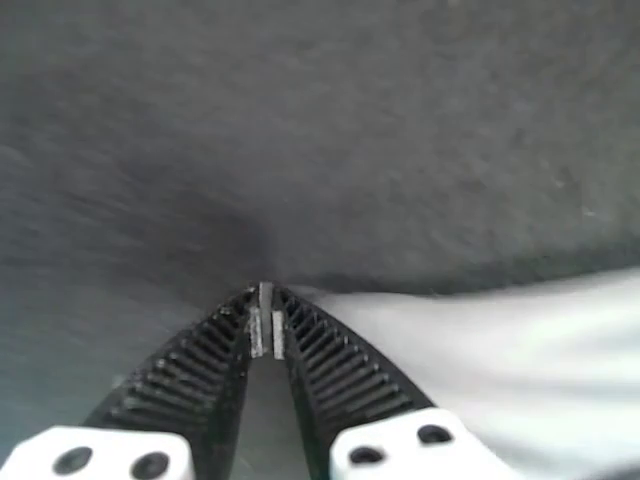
Question: Looking at this photo, what's the depth of pixel (322,339) (m)? Round it. Return JSON.
Answer: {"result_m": 0.10}

Question: From this vantage point, how far off is pixel (212,109) (m)? Round it. Return JSON.
Answer: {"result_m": 0.11}

Question: distance camera pixel (128,395)
I need it in m. Round it. Return JSON.
Answer: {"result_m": 0.09}

Question: depth of pixel (84,52)
I need it in m. Round it. Return JSON.
Answer: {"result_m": 0.11}

Question: Between pixel (322,339) and pixel (128,395), how far is it (m)? Round it. Return JSON.
Answer: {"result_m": 0.04}

Question: What's the distance between pixel (193,162) and pixel (284,30) (m)? Round it. Return JSON.
Answer: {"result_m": 0.04}

Question: Estimate the distance between the camera and pixel (193,162). I need it in m. Round it. Return JSON.
Answer: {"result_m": 0.12}

Question: Is distance camera to pixel (284,30) smaller than 0.05 m? Return JSON.
Answer: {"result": false}

